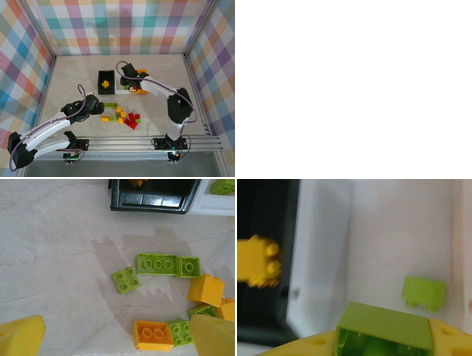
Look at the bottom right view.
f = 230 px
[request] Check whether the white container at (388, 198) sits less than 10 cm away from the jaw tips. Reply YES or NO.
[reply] NO
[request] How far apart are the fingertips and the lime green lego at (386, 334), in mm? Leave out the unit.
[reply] 21
